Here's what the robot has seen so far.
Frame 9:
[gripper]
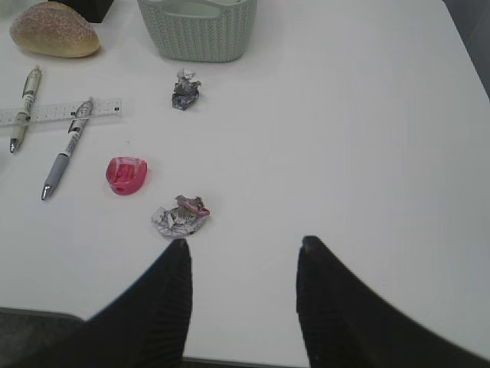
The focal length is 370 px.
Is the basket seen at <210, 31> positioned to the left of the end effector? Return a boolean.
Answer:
true
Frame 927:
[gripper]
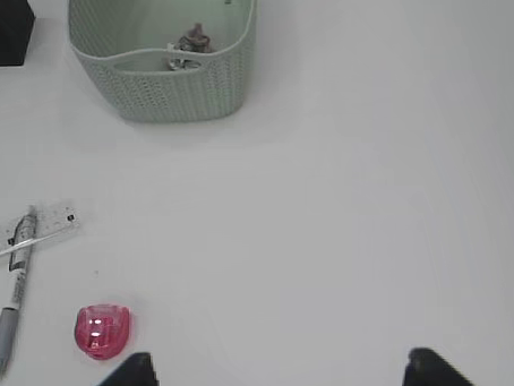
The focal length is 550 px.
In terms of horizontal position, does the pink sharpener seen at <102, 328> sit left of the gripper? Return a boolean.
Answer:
true
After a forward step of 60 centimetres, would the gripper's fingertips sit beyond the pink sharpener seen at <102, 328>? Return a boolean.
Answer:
true
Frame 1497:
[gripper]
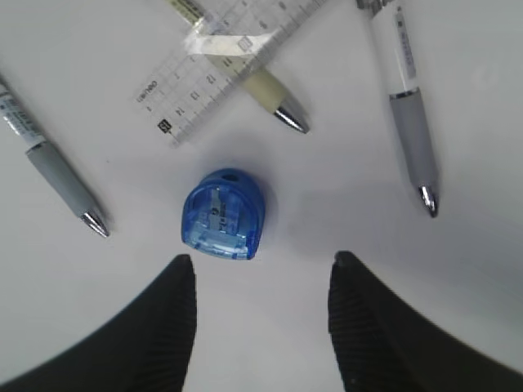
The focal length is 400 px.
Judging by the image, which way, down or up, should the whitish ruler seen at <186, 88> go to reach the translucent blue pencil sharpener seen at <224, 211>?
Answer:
down
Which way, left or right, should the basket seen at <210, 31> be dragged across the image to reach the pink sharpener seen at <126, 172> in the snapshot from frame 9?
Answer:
left
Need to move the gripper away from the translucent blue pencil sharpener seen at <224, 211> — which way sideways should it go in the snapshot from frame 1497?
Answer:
right
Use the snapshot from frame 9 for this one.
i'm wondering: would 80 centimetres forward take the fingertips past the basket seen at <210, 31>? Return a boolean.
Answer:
true
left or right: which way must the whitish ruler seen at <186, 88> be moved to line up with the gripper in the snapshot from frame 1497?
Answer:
right
